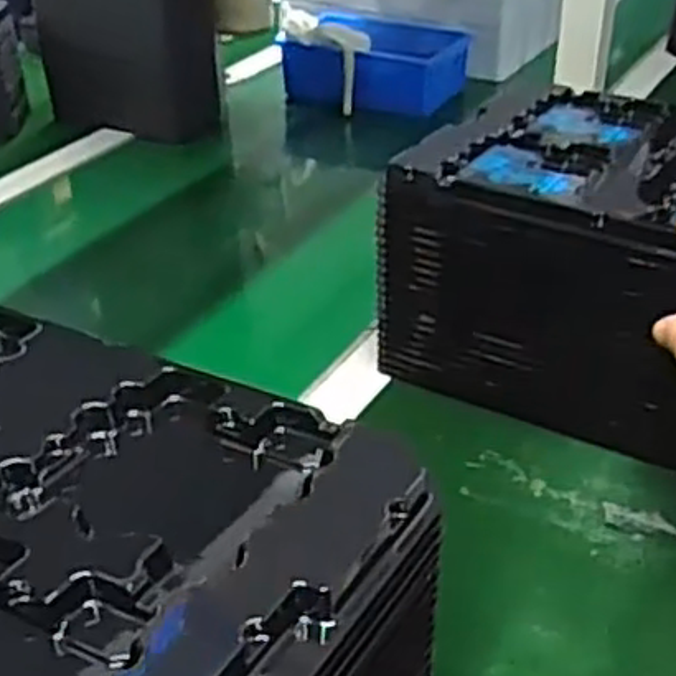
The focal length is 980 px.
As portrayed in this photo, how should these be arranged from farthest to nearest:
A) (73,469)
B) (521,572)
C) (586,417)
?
1. (586,417)
2. (521,572)
3. (73,469)

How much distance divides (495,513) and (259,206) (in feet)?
2.01

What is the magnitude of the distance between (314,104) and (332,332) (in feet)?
1.57

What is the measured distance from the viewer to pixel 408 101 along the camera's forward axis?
46.06 inches

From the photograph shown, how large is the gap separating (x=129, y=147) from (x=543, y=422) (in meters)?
0.65

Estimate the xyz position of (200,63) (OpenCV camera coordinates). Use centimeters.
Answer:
(-14.5, -28.7, 113.9)

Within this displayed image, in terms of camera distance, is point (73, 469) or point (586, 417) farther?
point (586, 417)

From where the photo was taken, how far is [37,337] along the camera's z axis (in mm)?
400

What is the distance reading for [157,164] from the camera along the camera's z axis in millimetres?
1099

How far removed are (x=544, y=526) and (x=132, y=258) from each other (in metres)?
0.55

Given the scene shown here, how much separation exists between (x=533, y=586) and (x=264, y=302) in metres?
0.40

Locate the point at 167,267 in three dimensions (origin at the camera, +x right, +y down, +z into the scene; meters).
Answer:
(-0.160, -0.061, 0.970)

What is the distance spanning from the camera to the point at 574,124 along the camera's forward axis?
0.72m

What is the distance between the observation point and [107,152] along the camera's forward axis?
1.12 metres

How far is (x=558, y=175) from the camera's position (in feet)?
2.08

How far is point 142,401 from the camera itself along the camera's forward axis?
36.8 centimetres

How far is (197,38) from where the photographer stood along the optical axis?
1121 millimetres

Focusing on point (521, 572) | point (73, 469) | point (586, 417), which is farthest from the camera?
point (586, 417)

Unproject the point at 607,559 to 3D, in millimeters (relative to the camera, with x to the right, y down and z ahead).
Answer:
(150, 123, 529)

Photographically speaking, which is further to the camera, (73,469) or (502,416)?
(502,416)

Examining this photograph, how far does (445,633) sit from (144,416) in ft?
0.69

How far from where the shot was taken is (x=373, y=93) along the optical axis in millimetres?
1178
